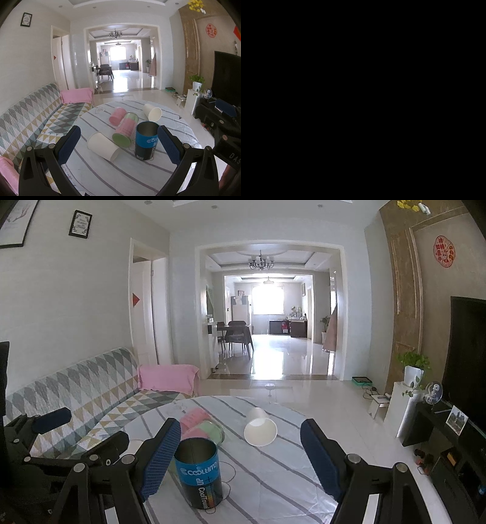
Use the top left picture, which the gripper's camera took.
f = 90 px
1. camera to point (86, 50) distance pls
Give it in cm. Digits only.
217.9
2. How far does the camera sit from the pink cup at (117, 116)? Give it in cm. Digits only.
37.5
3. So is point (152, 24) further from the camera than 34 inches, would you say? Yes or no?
Yes.
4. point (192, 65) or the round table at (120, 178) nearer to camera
round table at (120, 178)
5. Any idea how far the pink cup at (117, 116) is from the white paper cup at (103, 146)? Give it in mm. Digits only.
161
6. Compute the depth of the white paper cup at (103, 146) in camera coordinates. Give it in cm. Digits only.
23.1
